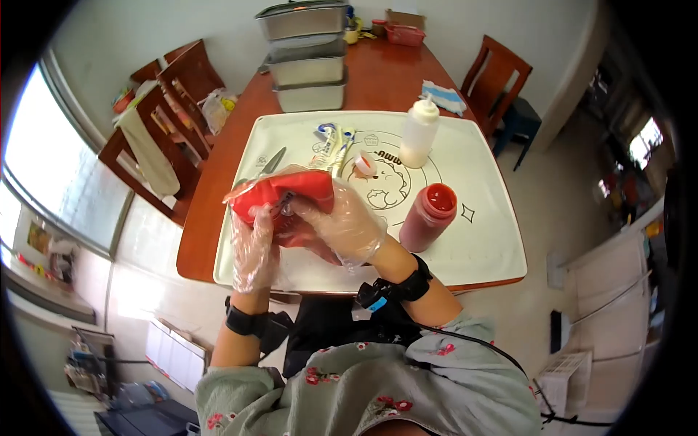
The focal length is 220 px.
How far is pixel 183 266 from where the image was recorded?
1.359 feet

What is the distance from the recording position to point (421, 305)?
11.24 inches

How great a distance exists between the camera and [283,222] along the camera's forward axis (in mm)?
249

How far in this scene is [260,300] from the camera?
0.269 metres

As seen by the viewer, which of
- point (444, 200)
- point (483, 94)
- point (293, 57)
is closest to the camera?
point (444, 200)

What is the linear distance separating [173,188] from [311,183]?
3.150ft

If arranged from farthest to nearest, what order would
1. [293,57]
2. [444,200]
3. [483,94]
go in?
[483,94], [293,57], [444,200]

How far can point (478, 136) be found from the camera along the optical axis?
21.91 inches

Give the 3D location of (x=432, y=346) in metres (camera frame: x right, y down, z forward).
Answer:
(0.129, 0.178, 0.260)

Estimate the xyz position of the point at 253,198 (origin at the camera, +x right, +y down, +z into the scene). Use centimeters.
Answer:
(-9.0, -2.2, 21.7)

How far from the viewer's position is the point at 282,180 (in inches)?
7.97

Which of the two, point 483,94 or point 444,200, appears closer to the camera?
point 444,200

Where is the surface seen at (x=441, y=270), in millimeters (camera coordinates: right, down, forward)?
(191, 96, 388)

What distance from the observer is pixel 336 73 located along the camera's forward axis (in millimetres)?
508

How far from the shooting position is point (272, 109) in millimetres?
619

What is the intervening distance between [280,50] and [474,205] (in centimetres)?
61.1

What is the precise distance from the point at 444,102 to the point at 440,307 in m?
0.648

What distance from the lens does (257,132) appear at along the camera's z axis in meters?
0.574

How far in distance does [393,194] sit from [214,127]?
108.4 cm

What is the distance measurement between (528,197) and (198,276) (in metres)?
2.305

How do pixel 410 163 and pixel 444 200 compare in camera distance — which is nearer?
pixel 444 200

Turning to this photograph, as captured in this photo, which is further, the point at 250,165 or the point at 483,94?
the point at 483,94

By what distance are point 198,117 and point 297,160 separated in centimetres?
102.3
